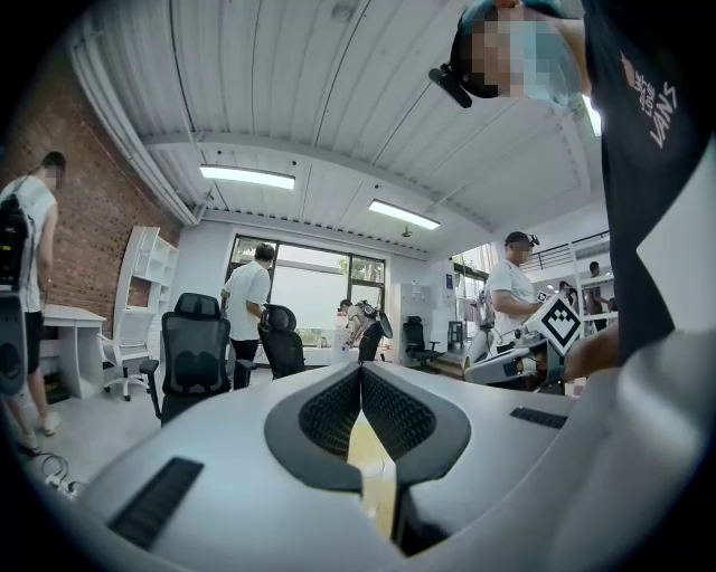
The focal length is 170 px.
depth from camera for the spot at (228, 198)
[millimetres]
2519
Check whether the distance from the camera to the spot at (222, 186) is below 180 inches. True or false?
True
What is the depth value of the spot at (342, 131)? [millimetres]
1502
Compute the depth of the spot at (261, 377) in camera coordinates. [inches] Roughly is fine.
95
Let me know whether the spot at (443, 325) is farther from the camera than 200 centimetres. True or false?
True
